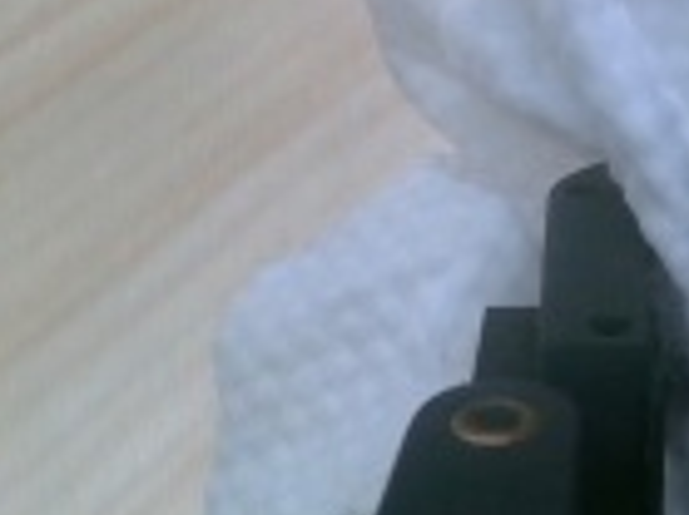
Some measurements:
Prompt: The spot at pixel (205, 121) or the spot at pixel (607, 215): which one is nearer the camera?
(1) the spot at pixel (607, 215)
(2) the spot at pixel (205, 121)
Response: (1) the spot at pixel (607, 215)

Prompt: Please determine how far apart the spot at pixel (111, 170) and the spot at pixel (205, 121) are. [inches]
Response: 0.6 in

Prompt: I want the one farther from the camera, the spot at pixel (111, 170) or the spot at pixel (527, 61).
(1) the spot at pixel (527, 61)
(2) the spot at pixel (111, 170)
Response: (2) the spot at pixel (111, 170)

